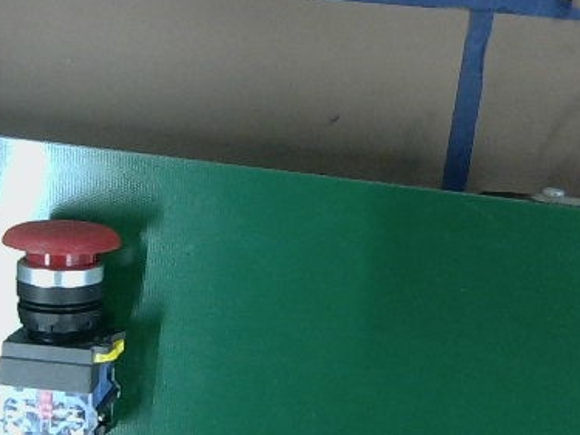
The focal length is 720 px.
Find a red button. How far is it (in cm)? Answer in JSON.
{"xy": [56, 243], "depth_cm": 23.9}
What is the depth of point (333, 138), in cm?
31.7
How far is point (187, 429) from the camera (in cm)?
26.4
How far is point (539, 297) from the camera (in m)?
0.24
